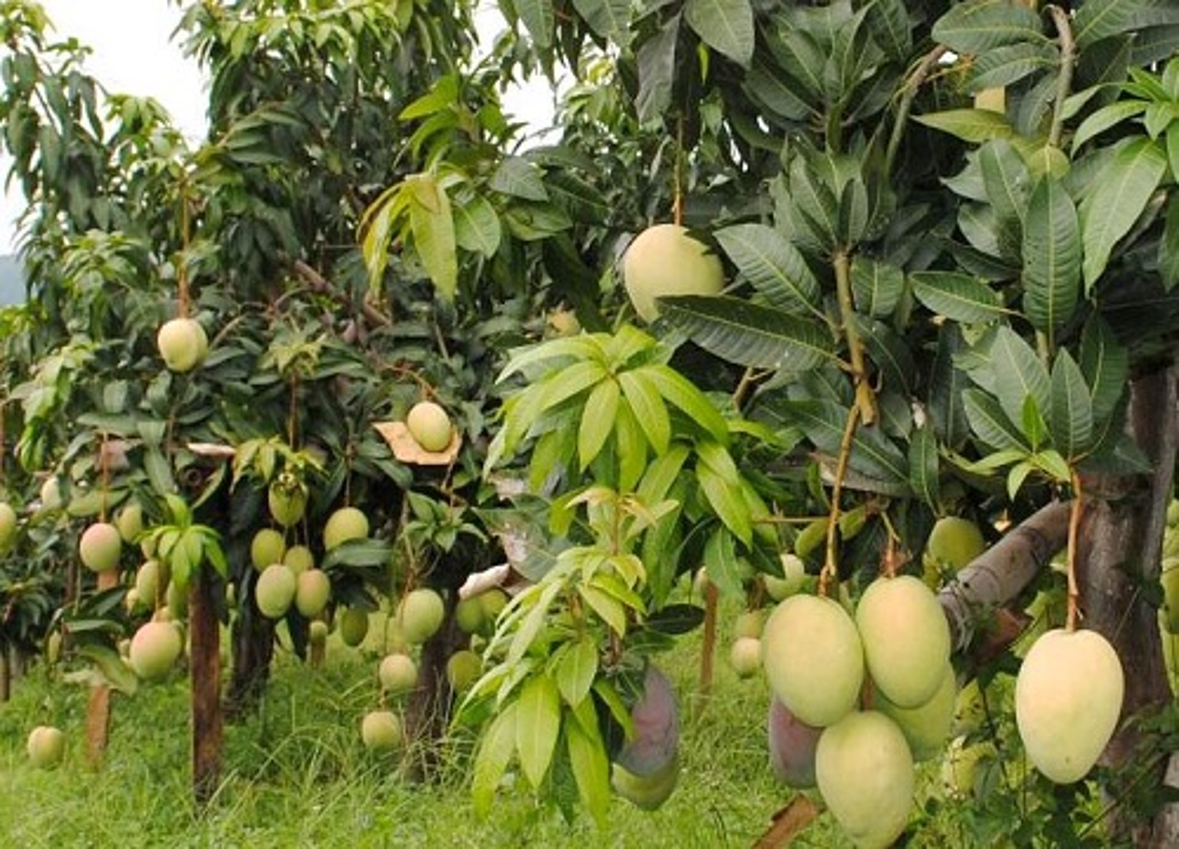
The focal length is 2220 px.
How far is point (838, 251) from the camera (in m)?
2.03
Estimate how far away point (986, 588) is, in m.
2.31
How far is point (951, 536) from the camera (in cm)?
250.2
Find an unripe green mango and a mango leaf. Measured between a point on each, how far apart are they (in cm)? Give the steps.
Unripe green mango: pixel (1069, 701), depth ≈ 181.8 cm
Mango leaf: pixel (748, 331), depth ≈ 199.7 cm
Offset across the image ≈ 39.8 cm
Depth offset = 199.7 - 181.8 = 17.9 cm
Total distance = √(offset across the image² + depth offset²) = √(39.8² + 17.9²) = 43.6 cm
